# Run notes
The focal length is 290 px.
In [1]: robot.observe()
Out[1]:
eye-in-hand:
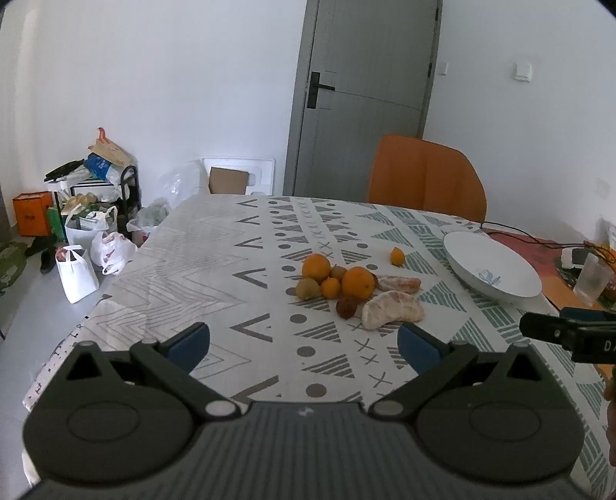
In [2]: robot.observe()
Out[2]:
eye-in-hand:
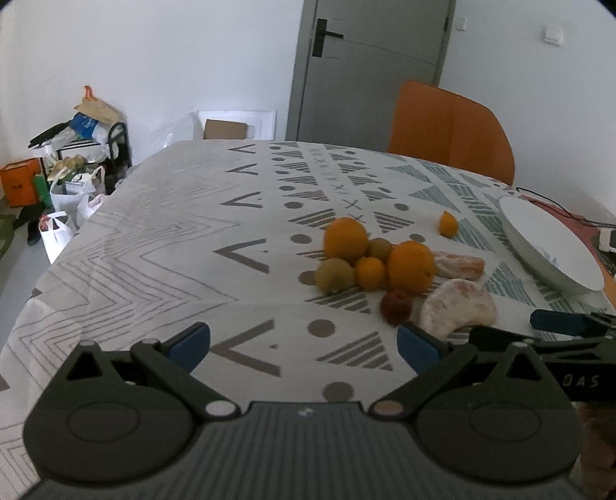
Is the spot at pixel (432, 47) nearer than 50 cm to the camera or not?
no
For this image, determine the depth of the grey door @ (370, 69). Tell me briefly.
It's roughly 136 cm from the lens.
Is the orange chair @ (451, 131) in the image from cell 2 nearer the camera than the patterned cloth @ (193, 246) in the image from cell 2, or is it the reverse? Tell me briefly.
The closer one is the patterned cloth.
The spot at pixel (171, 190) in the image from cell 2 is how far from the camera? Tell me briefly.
Around 30 cm.
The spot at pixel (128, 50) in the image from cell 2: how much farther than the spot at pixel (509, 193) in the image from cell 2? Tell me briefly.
Around 61 cm, I think.
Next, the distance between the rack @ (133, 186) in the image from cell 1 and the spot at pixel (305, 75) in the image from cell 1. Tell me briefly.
Estimated: 130 cm.
